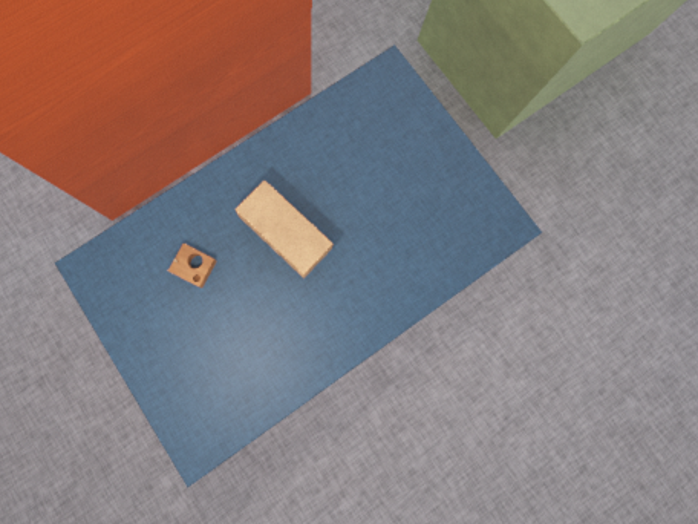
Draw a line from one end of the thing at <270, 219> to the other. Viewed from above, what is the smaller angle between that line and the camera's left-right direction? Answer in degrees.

43

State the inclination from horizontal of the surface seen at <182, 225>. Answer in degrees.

0

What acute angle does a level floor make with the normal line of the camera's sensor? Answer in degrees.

81

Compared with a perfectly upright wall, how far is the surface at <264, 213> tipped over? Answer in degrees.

90

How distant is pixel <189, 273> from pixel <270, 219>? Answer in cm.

19.4

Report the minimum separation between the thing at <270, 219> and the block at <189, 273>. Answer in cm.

9.7

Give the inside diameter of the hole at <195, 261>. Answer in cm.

3.1

